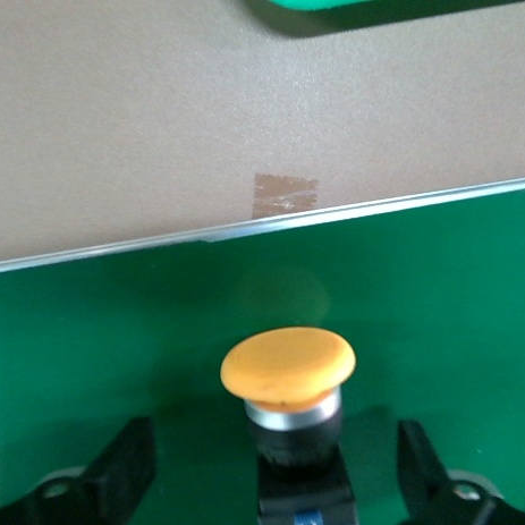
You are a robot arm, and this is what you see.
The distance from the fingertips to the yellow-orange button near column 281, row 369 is 2.0in.
